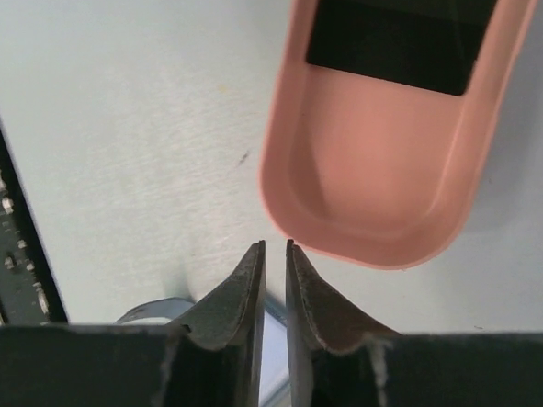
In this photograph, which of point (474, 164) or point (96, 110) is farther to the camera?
point (96, 110)

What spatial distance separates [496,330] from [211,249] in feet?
0.589

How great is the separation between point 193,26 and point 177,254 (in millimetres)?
144

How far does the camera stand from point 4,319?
315mm

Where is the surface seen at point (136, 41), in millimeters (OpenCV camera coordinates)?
(-83, -100, 245)

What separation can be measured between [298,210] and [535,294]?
142mm

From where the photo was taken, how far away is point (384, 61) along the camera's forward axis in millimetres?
210

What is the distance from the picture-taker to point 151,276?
0.276 meters

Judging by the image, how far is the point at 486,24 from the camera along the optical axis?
0.195m

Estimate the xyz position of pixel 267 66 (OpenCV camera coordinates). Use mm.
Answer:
(-2, -79, 229)

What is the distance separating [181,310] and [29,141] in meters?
0.159

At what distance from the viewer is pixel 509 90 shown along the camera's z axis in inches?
7.95

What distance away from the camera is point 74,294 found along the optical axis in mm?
296

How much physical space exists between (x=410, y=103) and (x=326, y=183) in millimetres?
63

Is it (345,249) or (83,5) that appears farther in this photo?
(83,5)

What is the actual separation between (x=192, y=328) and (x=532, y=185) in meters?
0.207

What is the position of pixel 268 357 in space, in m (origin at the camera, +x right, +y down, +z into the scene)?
(-0.002, 0.100, 0.255)

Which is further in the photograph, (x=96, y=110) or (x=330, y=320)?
(x=96, y=110)

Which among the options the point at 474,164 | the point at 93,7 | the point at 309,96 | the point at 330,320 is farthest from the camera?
the point at 93,7

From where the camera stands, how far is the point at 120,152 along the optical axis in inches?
10.37

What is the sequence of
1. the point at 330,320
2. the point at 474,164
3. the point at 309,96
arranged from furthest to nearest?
the point at 309,96
the point at 474,164
the point at 330,320

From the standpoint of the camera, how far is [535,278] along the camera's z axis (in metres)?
0.216

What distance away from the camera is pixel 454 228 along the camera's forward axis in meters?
0.202
